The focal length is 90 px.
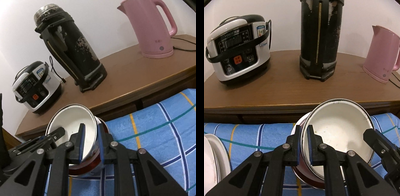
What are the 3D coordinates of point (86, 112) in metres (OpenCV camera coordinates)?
(-0.018, 0.023, 0.147)

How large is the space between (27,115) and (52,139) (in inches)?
22.83

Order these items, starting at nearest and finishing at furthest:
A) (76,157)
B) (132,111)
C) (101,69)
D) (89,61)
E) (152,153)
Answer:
(76,157) → (152,153) → (132,111) → (89,61) → (101,69)

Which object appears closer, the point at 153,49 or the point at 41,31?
the point at 41,31

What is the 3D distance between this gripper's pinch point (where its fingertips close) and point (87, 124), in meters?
0.03

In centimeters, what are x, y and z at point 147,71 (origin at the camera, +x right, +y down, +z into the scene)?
(14.2, -7.8, 22.9)

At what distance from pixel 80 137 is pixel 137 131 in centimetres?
13.6

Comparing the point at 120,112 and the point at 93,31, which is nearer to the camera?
the point at 120,112

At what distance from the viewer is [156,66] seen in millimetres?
221

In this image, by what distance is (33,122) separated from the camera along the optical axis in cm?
34.7

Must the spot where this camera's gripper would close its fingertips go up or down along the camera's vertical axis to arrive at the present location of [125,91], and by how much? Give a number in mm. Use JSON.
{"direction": "up", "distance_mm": 60}

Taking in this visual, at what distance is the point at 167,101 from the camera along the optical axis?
18.1cm

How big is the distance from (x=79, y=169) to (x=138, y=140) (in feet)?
0.40

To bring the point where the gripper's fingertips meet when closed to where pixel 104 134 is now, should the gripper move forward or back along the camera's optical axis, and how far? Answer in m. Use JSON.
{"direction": "back", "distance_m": 0.035}

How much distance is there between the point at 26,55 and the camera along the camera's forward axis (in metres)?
0.47

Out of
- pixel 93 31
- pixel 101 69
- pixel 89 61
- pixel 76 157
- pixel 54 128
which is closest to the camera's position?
pixel 76 157

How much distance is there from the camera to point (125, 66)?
0.31 metres

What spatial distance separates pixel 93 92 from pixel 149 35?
26.9cm

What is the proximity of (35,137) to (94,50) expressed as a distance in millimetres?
582

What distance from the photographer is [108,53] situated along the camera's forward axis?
0.51m

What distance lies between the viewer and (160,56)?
0.23 meters

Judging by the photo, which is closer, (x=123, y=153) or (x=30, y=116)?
(x=123, y=153)

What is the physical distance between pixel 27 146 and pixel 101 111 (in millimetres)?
190

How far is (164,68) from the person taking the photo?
20.0cm

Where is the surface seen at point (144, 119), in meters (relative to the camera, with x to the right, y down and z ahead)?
(0.104, 0.046, 0.184)

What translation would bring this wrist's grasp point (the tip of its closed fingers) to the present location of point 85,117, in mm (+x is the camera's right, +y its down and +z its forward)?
(-11, -11, 28)

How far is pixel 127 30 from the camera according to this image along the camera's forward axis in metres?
0.42
